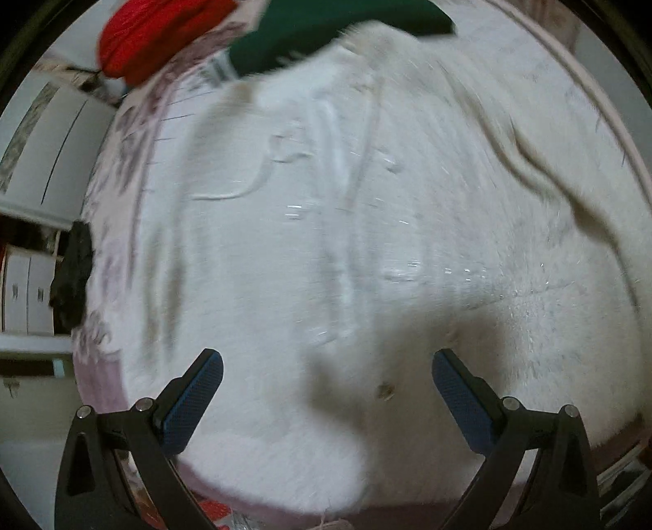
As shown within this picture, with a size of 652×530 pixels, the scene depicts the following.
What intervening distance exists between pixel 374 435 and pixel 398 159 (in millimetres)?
249

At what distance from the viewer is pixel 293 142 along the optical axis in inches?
9.86

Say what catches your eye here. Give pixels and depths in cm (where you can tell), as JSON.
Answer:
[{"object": "fluffy white fringed jacket", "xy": [325, 244], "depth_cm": 22.6}, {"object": "red bundled quilt", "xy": [161, 27]}, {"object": "folded dark green garment", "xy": [325, 27]}, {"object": "crumpled black garment", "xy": [73, 277]}]

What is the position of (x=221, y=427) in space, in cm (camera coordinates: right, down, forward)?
(-12.8, 19.5, 24.3)

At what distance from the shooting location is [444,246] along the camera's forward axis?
0.19m

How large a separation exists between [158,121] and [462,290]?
748 millimetres

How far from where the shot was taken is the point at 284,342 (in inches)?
9.10

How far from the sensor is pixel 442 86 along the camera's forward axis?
7.92 inches

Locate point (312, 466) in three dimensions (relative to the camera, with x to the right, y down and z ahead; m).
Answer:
(-0.015, 0.206, 0.199)

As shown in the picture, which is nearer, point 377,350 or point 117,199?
point 377,350

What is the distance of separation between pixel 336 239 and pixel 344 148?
9.1cm

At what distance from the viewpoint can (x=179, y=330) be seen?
28.6 centimetres

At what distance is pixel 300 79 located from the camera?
25.6 cm

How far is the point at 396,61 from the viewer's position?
0.22m

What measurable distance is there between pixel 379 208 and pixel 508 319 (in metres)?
0.14

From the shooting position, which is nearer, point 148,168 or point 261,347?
point 261,347

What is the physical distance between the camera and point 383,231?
20.8 centimetres
